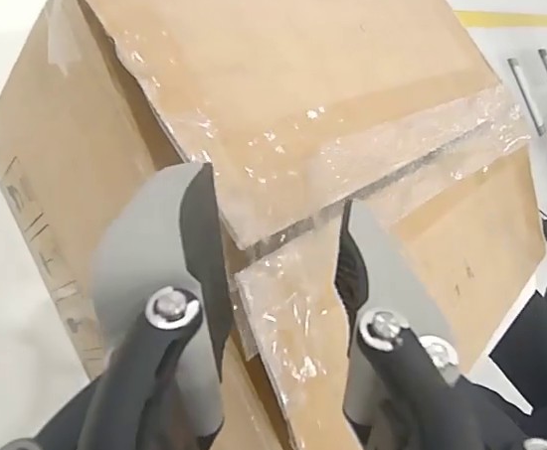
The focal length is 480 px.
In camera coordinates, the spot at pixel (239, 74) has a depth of 19 centimeters.
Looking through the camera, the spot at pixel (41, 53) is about 19 centimeters away.
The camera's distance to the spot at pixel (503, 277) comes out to 31 centimeters.
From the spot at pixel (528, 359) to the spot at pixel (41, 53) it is 98 centimeters.
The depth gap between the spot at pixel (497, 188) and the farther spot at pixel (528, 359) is 58 centimeters.
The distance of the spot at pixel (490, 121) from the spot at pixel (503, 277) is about 11 centimeters.
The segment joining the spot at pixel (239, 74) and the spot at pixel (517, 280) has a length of 25 centimeters.
